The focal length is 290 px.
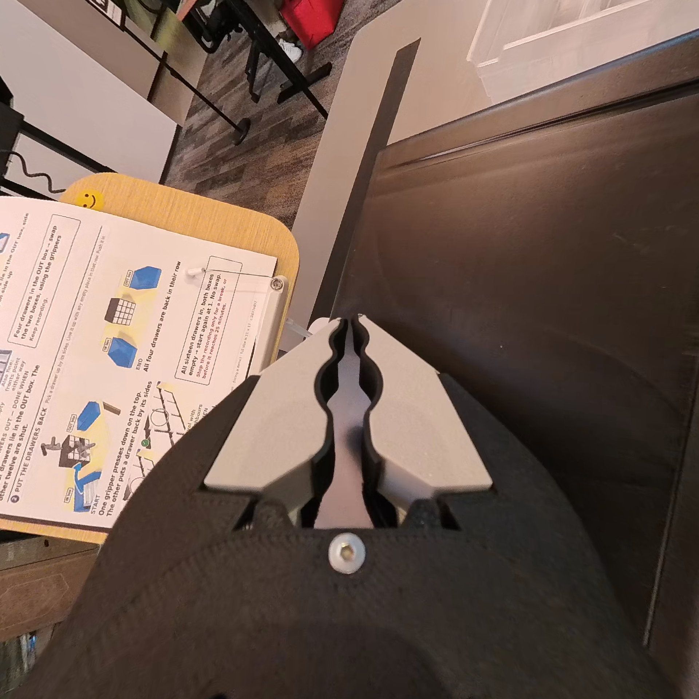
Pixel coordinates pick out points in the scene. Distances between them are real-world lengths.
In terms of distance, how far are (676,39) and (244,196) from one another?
2655mm

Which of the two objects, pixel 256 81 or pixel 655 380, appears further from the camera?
pixel 256 81

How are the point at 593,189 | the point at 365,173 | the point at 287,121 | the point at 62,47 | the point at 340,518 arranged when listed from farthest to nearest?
the point at 62,47
the point at 287,121
the point at 365,173
the point at 340,518
the point at 593,189

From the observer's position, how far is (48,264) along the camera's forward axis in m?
0.276

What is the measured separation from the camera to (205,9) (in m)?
2.058

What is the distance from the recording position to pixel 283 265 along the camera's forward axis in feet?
1.005

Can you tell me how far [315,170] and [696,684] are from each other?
0.710 metres

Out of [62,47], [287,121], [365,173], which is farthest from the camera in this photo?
[62,47]

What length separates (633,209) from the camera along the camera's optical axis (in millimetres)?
97

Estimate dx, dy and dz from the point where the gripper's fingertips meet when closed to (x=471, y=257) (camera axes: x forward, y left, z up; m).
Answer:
(-0.023, -0.053, 0.025)

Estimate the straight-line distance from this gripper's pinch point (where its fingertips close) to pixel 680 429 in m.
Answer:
0.121

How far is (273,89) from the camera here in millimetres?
2425

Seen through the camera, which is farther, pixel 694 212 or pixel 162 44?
pixel 162 44

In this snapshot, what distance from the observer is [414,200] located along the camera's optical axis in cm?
15.5

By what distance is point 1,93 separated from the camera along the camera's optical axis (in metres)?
1.062

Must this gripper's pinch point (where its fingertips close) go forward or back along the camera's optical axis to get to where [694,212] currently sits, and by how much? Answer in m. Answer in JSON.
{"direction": "back", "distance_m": 0.064}

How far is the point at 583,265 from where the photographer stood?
102mm

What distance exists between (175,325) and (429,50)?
582 millimetres

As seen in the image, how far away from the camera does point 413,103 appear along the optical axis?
472 millimetres

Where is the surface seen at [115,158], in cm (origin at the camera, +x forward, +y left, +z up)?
(337.6, 269.7, 219.8)

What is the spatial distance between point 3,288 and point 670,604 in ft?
1.544

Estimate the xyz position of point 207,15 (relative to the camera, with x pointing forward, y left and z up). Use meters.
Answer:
(2.088, 1.012, 2.376)

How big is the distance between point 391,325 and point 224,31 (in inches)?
128.53

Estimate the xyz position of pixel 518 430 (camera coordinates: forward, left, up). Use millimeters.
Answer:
(103, -59, -28)

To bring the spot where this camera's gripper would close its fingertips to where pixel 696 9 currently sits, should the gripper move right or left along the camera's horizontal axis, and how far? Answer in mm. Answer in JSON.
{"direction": "right", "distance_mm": 246}

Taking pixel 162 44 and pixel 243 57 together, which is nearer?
pixel 243 57

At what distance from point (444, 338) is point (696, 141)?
9.7cm
